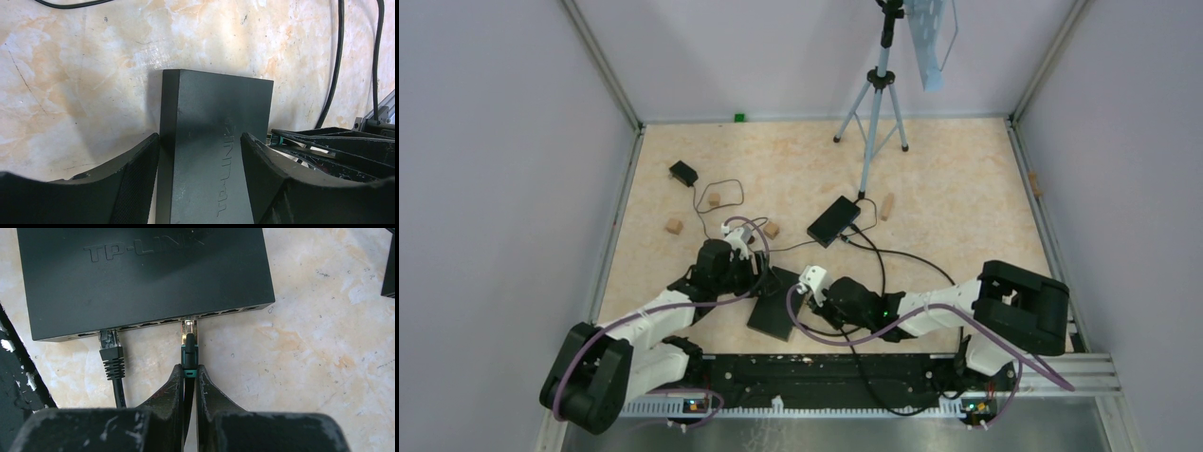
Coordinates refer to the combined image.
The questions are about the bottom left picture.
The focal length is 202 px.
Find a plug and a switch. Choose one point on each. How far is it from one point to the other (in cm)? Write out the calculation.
Plug: at (189, 338), depth ≈ 13.2 cm
Switch: at (140, 275), depth ≈ 12.7 cm
Gap across the image ≈ 5.1 cm
Depth gap = 13.2 - 12.7 = 0.5 cm
Straight-line distance = sqrt(gap across the image^2 + depth gap^2) = sqrt(5.1^2 + 0.5^2) = 5.1 cm
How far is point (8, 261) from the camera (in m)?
0.152
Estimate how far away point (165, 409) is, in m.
0.073
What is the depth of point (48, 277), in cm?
12.4
